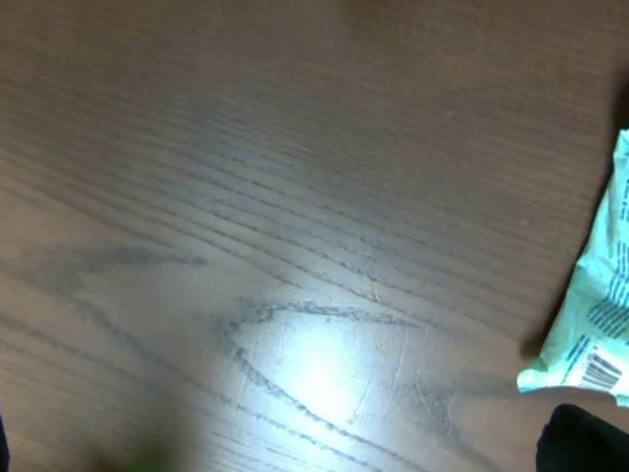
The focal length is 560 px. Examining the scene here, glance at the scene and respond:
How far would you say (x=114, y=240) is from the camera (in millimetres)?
281

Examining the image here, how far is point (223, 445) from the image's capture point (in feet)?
1.019

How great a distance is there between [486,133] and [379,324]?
10.2 centimetres

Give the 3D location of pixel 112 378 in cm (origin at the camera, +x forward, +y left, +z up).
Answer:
(30.6, 11.4, -8.0)

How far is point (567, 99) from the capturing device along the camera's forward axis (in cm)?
23.9

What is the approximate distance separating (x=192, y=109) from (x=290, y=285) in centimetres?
9.7

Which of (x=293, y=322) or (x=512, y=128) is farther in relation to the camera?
(x=293, y=322)

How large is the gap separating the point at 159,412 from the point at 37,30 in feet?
0.688

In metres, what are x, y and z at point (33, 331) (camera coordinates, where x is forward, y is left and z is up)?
(0.304, 0.159, -0.054)

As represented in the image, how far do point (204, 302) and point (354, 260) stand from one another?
0.080 m

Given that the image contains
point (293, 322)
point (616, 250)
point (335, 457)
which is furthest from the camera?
point (335, 457)

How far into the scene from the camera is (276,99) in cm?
25.2

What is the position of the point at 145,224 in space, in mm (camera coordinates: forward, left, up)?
(277, 86, 6)

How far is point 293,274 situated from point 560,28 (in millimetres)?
155

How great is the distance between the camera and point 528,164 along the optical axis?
0.815 feet

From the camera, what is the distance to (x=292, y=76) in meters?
0.248

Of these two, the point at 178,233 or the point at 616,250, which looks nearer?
the point at 616,250

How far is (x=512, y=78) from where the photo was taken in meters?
0.239

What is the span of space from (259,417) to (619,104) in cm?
22.6

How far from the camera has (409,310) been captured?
0.899ft

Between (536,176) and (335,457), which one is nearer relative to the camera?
(536,176)

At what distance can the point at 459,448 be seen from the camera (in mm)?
293

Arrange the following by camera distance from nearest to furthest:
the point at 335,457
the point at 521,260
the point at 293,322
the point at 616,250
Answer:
the point at 616,250 < the point at 521,260 < the point at 293,322 < the point at 335,457
